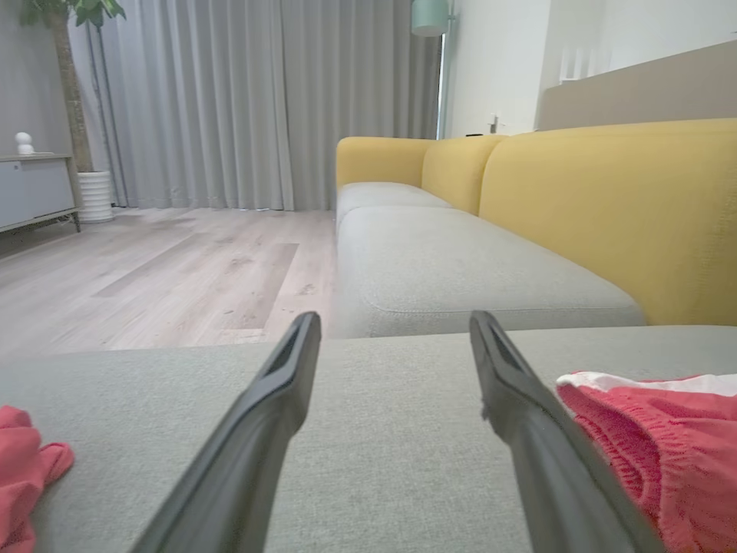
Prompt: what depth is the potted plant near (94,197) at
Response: 279.4 cm.

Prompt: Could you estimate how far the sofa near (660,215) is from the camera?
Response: 69.7 cm.

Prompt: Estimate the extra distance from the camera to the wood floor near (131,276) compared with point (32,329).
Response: 50.4 cm.

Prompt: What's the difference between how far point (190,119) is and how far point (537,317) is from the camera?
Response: 273.9 cm.

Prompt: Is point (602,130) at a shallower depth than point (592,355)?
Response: No.

